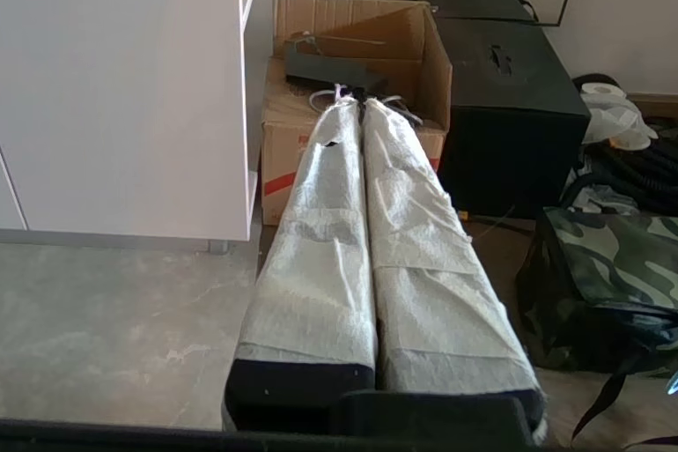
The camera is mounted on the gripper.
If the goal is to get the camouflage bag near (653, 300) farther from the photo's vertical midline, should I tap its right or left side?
Left.
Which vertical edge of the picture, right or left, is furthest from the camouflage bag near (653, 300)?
Left.
